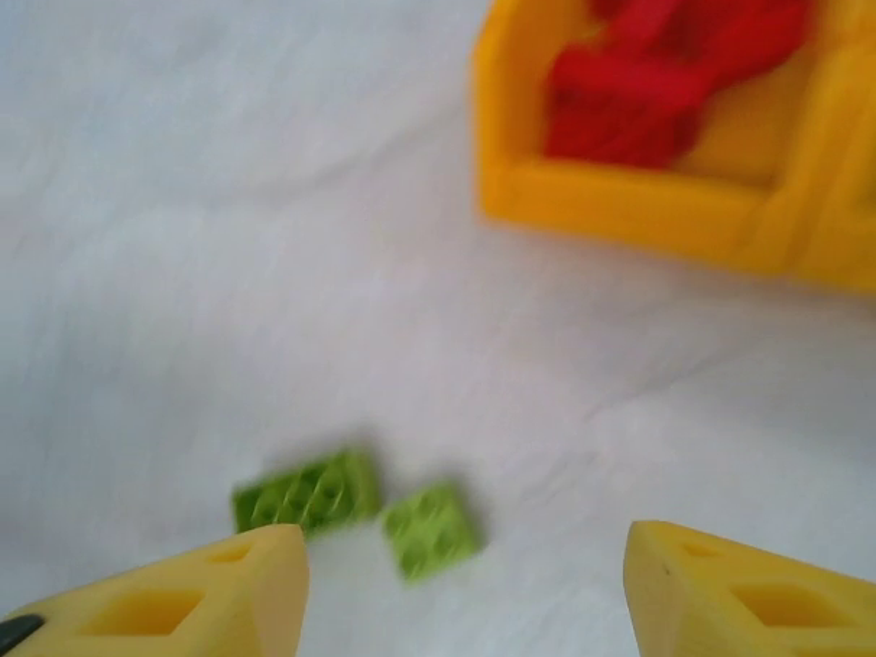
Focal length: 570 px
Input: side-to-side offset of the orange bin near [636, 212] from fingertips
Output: 6.5 cm right.
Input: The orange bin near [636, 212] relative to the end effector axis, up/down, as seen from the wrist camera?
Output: 2.1 cm up.
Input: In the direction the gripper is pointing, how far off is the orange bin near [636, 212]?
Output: 14.2 cm.
